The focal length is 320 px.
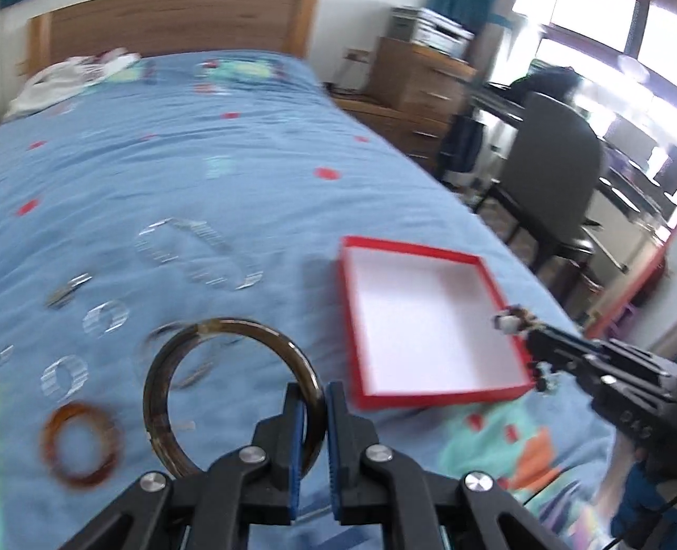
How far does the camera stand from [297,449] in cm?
7.7

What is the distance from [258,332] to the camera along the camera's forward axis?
114 mm

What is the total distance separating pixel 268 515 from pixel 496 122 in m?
2.170

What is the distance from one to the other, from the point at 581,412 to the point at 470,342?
0.206 metres

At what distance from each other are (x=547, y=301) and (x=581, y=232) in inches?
36.11

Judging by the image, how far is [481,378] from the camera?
0.335 metres

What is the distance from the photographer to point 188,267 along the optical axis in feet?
1.100

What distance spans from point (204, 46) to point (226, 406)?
1755 millimetres

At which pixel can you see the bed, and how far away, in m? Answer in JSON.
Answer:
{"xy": [173, 162], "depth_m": 0.506}

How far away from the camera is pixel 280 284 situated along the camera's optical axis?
1.147ft

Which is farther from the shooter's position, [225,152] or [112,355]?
[225,152]

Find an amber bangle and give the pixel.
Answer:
(80,445)

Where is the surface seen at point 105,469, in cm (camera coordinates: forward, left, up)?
(17.2, 18.5, -15.1)

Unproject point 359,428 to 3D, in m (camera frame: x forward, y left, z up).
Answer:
(0.090, -0.007, -0.046)

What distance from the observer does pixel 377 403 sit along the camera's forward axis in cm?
26.6

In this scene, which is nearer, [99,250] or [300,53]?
[99,250]

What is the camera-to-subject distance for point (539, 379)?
17.5cm

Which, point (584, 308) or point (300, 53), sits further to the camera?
point (300, 53)

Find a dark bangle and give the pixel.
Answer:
(228, 398)

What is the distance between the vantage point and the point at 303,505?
202mm
